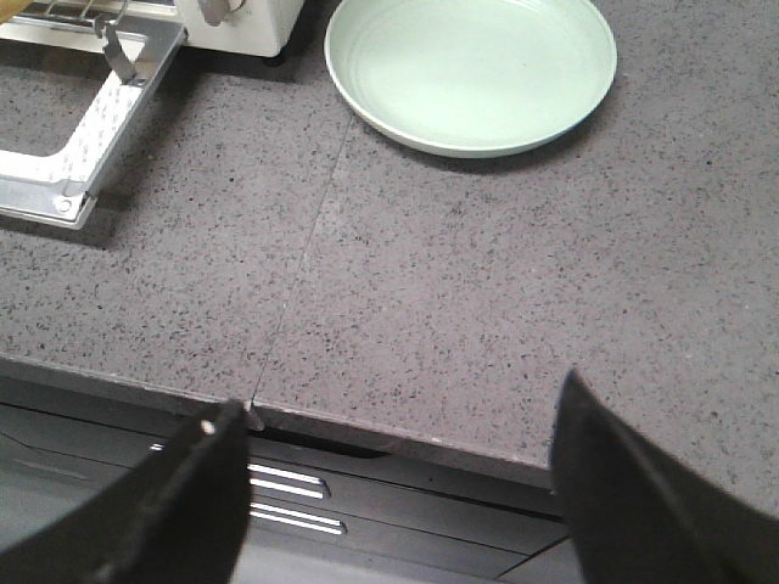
Relative to the gripper, the oven seen at (52, 189) is on the left.
Lining my fingers up with the plate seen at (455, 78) takes a sideways move of 1.7 inches right.
To be level with the plate, the gripper must still advance 13.9 inches.
The remaining forward travel before the fingers are even with the oven seen at (52, 189) is 9.2 inches.
Viewed through the wrist-mounted camera, the plate is displaced vertically from the gripper's boresight by 2.1 inches up.
